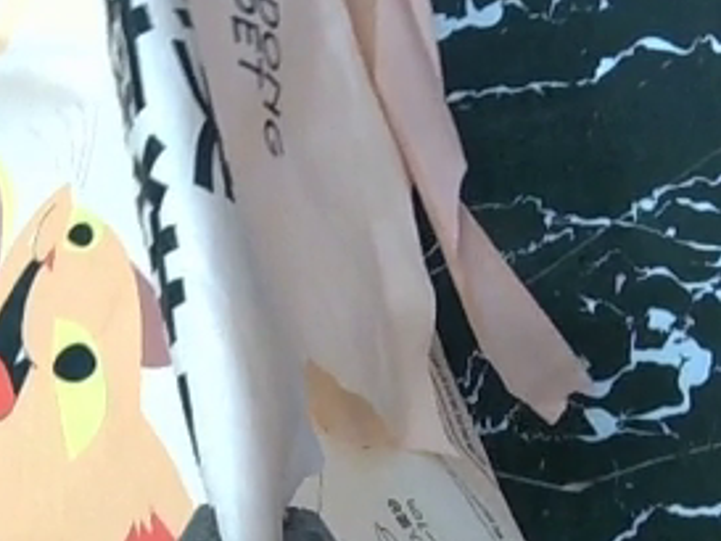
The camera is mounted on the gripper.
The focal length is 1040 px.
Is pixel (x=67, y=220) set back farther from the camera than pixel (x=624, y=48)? No
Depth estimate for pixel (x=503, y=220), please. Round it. The depth is 12 inches.
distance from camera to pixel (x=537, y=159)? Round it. About 12 inches from the camera.
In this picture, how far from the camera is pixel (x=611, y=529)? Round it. Depth: 11 inches.
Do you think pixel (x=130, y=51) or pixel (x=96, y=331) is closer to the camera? That would be pixel (x=130, y=51).
